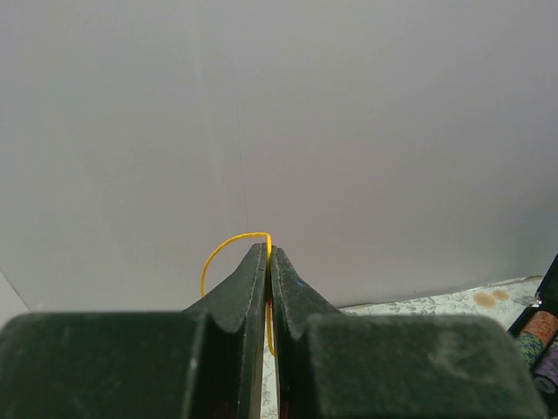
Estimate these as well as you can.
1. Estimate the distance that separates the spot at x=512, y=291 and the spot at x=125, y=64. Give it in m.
0.821m
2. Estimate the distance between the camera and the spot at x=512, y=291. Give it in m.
0.711m
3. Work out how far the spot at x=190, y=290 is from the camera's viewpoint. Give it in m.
0.628m
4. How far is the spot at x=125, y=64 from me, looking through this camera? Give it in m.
0.407m
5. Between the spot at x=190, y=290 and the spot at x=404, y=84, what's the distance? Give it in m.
0.488m
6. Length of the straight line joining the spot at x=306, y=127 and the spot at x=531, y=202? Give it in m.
0.462m
